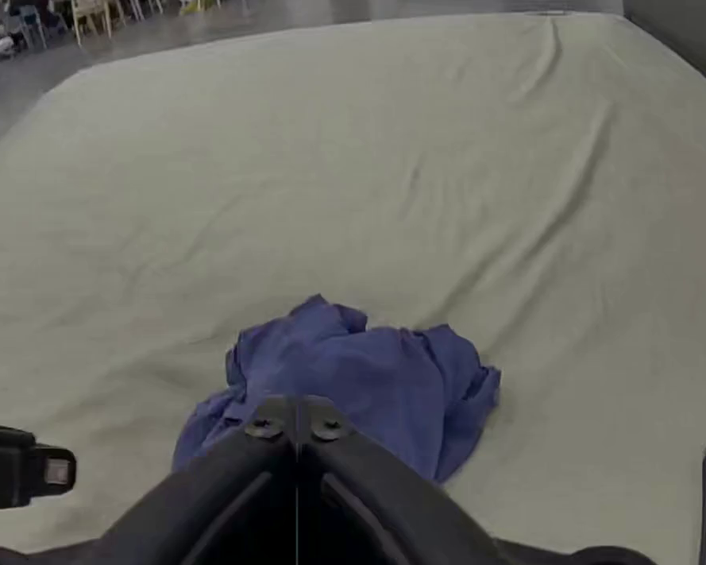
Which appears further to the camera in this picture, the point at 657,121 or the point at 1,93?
the point at 1,93

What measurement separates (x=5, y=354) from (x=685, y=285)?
830 mm

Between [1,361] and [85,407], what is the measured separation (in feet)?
0.574

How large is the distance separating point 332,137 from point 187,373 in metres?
0.469

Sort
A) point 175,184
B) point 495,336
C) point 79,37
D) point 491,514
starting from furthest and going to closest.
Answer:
point 79,37
point 175,184
point 495,336
point 491,514

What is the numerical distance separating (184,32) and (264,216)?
3.949m

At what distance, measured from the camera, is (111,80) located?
3.987 ft

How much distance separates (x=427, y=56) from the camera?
951 mm

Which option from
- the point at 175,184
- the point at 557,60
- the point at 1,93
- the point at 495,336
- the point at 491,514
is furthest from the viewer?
the point at 1,93

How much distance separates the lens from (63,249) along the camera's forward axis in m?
0.610

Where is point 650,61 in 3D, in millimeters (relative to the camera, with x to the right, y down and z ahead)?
(711, -467, 823)

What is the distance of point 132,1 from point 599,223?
5.825 meters

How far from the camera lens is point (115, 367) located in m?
0.454

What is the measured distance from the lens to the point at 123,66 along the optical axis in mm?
1318

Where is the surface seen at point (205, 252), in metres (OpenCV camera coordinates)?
(-0.194, -0.037, 0.572)

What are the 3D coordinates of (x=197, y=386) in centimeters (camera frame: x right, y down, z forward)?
(-15.3, 10.9, 43.3)

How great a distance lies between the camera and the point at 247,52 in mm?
1157

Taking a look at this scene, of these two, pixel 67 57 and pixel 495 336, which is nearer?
pixel 495 336

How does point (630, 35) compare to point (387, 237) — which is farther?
point (630, 35)

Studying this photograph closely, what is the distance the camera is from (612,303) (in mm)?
437

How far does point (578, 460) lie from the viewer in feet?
1.110

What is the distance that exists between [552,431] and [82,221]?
0.728 m

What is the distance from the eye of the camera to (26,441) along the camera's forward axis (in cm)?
25.3
